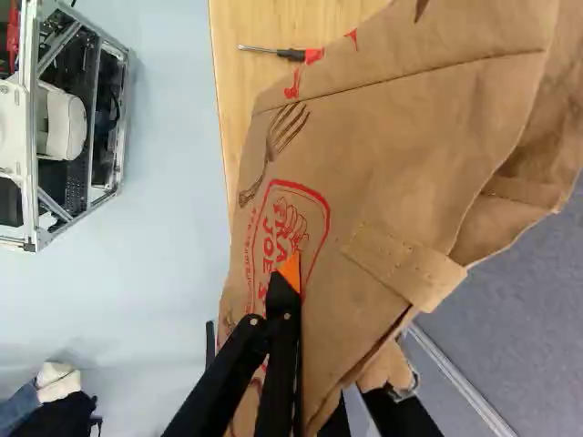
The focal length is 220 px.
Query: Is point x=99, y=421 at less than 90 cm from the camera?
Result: no
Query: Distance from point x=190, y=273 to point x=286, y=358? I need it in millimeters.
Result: 1329
